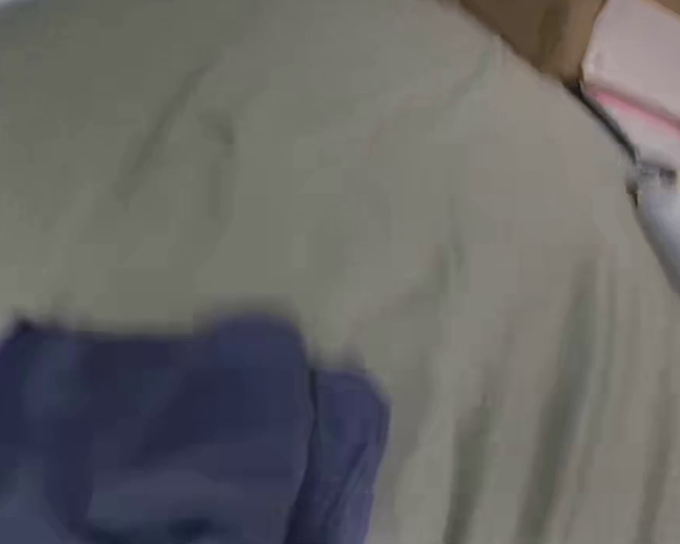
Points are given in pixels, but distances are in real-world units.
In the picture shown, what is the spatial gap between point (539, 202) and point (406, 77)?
0.18 metres

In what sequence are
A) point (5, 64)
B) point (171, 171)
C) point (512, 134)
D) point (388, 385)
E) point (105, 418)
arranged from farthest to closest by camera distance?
point (5, 64), point (512, 134), point (171, 171), point (388, 385), point (105, 418)

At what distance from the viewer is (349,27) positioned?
50.6cm

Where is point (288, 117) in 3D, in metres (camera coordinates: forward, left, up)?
(0.355, 0.035, 0.126)

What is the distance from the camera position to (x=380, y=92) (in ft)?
1.31

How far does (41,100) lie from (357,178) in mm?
331

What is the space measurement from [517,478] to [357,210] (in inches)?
7.13

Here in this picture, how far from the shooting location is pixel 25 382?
0.580 feet

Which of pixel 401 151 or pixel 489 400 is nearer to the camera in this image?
pixel 489 400

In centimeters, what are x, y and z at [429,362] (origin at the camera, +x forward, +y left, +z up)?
(22.9, -4.8, -4.4)

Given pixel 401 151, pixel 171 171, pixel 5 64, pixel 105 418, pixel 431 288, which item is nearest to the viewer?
pixel 105 418

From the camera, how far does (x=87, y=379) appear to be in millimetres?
184

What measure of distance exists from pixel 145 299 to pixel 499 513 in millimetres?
214

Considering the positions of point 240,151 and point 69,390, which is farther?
point 240,151

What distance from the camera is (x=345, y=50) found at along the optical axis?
1.495 ft

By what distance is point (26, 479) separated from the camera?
14.4 cm

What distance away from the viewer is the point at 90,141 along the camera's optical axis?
0.32 m

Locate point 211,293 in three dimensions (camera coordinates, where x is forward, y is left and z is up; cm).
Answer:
(23.6, 7.0, -1.1)

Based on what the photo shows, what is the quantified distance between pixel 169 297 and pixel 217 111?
194mm

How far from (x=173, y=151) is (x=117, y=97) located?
0.12m

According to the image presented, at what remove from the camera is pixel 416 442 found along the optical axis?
0.659ft

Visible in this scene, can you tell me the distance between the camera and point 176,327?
0.719 ft

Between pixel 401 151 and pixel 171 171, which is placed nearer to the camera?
pixel 171 171
